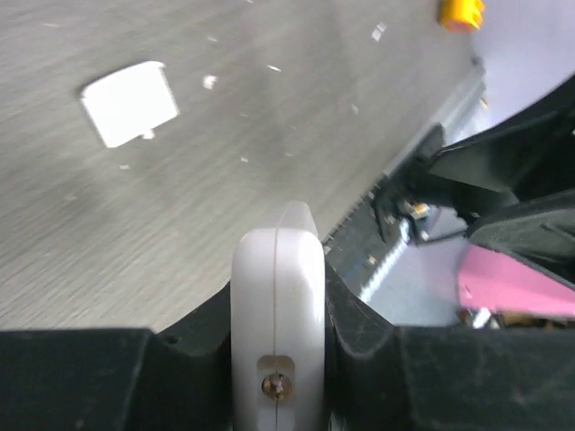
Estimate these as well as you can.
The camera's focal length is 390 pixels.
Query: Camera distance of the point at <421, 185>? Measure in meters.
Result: 0.499 m
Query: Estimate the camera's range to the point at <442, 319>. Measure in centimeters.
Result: 73.7 cm
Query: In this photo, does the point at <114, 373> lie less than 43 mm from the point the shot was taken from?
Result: yes
